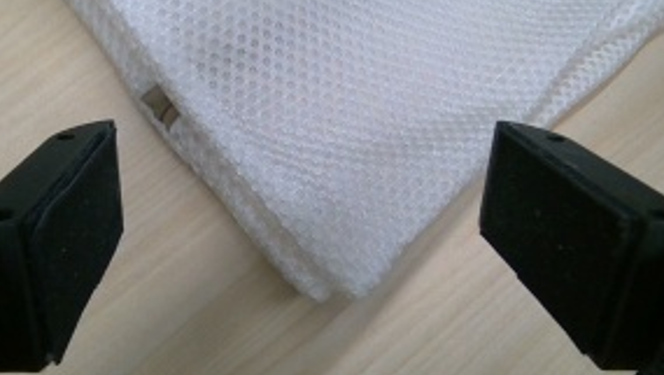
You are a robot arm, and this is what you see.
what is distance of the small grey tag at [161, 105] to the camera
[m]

Approximately 0.160 m

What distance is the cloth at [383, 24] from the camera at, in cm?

Approximately 18.5 cm

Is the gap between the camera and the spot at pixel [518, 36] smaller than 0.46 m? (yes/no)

Yes

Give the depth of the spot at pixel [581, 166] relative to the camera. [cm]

Approximately 8.7 cm

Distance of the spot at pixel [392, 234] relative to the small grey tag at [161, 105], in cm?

Approximately 8.5 cm

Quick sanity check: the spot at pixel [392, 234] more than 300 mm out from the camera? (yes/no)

No

